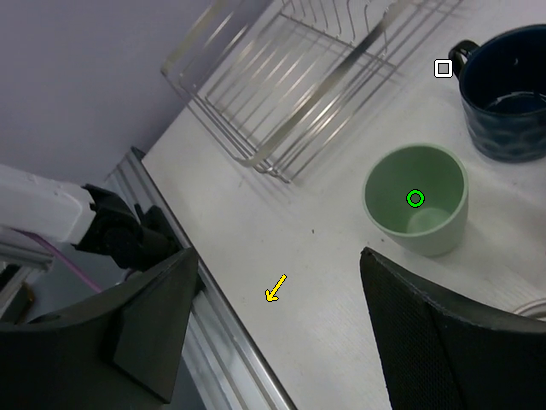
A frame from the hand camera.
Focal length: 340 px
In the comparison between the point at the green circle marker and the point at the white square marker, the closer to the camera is the point at the green circle marker.
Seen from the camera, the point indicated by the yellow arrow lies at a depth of 41 centimetres.
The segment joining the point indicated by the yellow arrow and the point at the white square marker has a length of 35 centimetres.
